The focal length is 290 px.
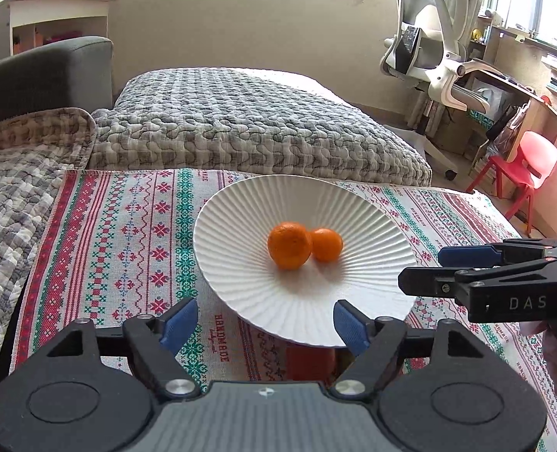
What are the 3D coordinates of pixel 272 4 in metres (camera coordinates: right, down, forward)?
(-0.020, -1.386, 1.408)

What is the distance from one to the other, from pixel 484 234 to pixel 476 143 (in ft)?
6.168

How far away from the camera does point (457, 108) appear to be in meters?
1.057

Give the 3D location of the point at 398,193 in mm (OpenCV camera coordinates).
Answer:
(198, -54, 446)

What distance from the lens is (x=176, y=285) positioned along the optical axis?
9.30 inches

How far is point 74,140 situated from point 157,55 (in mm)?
1540

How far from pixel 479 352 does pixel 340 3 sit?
2100 mm

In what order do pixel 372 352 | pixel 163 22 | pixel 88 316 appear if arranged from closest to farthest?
pixel 372 352 → pixel 88 316 → pixel 163 22

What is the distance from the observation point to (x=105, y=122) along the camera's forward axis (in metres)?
0.341

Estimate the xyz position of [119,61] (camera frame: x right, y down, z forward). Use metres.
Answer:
(-0.979, -1.048, 1.390)

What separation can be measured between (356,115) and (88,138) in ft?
1.530

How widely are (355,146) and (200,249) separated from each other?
12.87 inches

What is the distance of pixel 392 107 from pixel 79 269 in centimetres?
232.9

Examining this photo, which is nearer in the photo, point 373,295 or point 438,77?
point 373,295

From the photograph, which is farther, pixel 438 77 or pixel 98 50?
pixel 438 77

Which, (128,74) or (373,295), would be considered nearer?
(373,295)

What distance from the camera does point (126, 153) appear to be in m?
0.329

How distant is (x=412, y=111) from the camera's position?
189.3 cm

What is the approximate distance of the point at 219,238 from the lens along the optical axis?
25.3 centimetres

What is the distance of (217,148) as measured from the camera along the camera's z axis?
1.215ft

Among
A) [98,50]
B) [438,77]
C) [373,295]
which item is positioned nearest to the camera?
[373,295]

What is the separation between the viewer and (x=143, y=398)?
1.97 inches

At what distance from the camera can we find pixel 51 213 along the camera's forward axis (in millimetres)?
248
